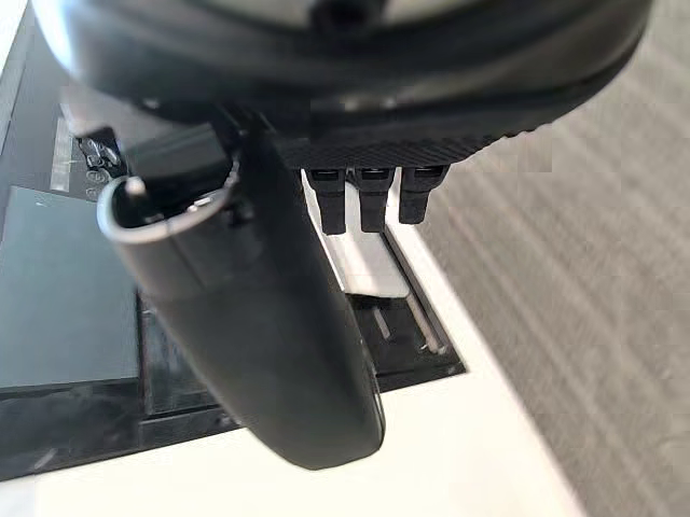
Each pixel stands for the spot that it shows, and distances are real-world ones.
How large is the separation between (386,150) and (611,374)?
2.097 feet

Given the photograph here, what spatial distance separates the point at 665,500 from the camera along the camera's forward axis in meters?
0.45

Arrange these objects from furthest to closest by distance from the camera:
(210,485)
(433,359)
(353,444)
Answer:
(433,359) → (210,485) → (353,444)

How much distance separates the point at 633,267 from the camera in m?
0.51

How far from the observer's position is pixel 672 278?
1.566ft

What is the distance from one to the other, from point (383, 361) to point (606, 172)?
50.8cm

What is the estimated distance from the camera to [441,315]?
0.60m

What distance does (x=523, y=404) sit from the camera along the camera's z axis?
597 millimetres

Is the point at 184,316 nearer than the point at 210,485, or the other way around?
the point at 184,316

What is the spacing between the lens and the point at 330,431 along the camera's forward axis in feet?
0.24

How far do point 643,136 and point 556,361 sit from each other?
0.40 meters

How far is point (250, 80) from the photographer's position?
0.150 feet

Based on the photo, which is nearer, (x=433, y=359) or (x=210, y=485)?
(x=210, y=485)

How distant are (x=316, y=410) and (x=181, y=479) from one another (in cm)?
21.9

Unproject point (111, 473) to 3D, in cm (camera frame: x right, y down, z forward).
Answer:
(-14.6, 13.0, 20.0)

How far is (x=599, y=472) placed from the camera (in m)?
0.51

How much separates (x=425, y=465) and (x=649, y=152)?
0.59 metres

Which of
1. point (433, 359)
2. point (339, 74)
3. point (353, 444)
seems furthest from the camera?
point (433, 359)

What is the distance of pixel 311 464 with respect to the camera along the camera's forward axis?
78mm

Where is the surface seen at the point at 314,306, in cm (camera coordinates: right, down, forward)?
(-0.6, 0.8, 6.1)

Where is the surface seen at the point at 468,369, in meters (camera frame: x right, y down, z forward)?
(0.201, 0.179, 0.544)

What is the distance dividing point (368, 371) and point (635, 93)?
28.84 inches

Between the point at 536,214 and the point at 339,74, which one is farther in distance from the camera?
the point at 536,214
